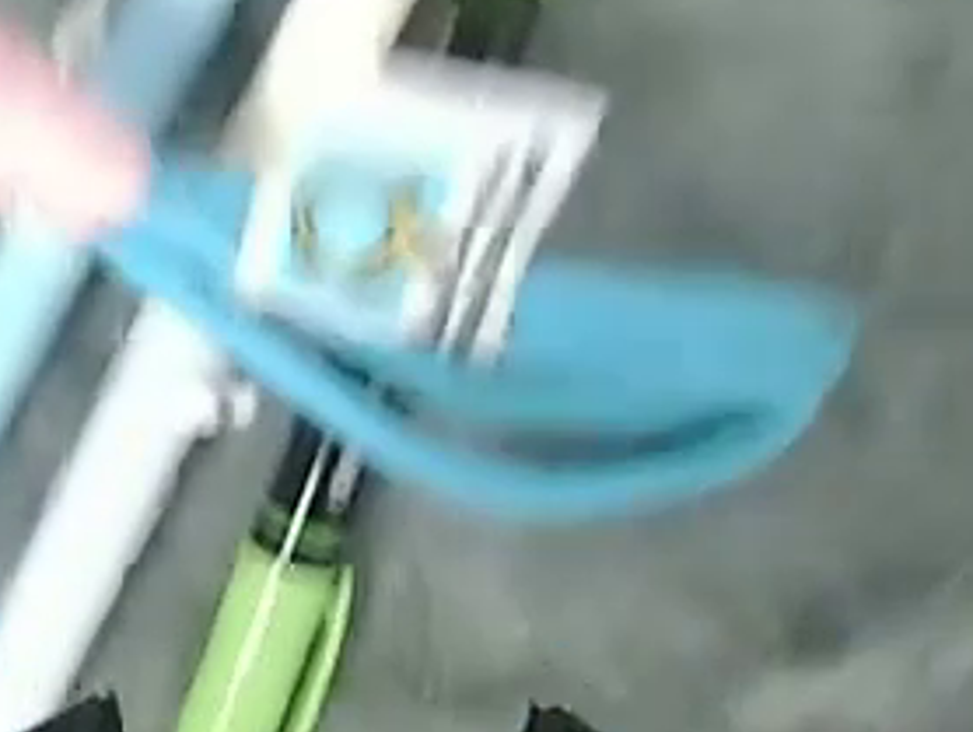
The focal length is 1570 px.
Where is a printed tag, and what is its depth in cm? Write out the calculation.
Pixel: (393, 229)
Edge pixels: (297, 144), (536, 244)
Span in pixels = sqrt((536 - 297)^2 + (244 - 144)^2) = 259 px
Physical span ≈ 2.9 cm
Depth = focal length * physical span / span in pixels = 1570 * 2.9 / 259 = 17.6 cm
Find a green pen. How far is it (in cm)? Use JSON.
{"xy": [260, 684], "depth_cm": 19.0}
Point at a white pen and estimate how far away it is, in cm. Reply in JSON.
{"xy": [169, 401], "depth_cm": 18.2}
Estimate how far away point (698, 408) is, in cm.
17.9
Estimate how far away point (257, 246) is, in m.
0.17
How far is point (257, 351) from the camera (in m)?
0.17
